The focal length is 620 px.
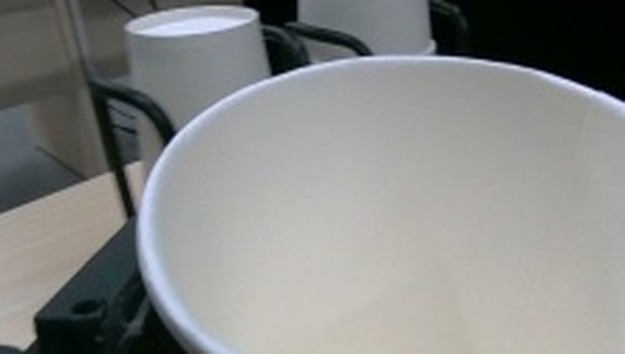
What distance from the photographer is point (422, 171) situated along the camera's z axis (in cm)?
9.7

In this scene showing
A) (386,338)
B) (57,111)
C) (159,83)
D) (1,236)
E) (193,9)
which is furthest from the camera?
(57,111)

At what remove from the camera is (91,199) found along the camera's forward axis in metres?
0.436

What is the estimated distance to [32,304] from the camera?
1.094 ft

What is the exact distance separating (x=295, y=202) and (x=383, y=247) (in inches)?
0.69

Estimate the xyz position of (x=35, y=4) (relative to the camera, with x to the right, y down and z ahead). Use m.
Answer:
(-0.643, -0.403, 1.504)

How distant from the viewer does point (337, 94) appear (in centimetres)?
9.2

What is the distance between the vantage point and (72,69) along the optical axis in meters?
1.610

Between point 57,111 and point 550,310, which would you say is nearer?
point 550,310

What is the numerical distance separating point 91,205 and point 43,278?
83 mm

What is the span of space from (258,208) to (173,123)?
16.8 centimetres

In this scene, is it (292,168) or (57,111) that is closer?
(292,168)

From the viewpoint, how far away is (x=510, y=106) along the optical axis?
0.299 ft

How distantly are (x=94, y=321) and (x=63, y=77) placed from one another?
1676 millimetres

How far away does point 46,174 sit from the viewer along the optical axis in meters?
1.932

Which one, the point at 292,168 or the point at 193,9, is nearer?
the point at 292,168

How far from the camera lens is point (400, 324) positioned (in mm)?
109

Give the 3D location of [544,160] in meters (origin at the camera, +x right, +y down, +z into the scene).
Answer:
(0.036, -0.003, 0.091)

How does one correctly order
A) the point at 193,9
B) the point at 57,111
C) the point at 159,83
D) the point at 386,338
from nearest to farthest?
the point at 386,338
the point at 159,83
the point at 193,9
the point at 57,111

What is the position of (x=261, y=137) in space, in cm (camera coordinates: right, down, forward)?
(-0.7, -0.6, 8.9)

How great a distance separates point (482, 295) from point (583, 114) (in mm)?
34

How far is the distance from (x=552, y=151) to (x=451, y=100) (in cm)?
1.7

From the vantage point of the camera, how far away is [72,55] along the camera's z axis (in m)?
1.597
